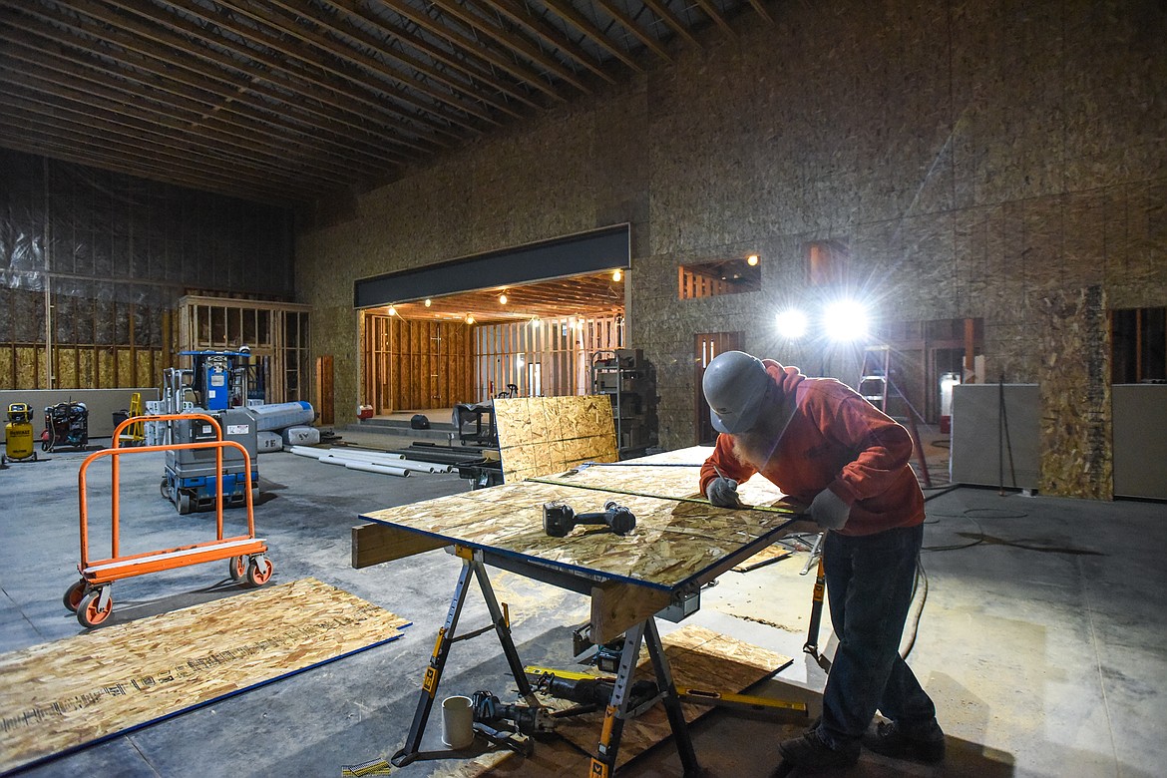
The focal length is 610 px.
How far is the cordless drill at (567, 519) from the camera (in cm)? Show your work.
Edge pixels: (542, 519), (636, 518)
Actual span ~ 39.4 cm
Span in pixels = sqrt((636 - 542)**2 + (519 - 518)**2) = 94 px
Depth = focal length * actual span / span in pixels = 610 * 39.4 / 94 = 255.7 cm
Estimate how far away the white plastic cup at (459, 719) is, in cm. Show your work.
Edge pixels: (456, 695), (458, 750)
Actual span ~ 25.4 cm
Span in pixels = sqrt((458 - 456)**2 + (750 - 695)**2) = 55 px
Depth = focal length * actual span / span in pixels = 610 * 25.4 / 55 = 281.7 cm
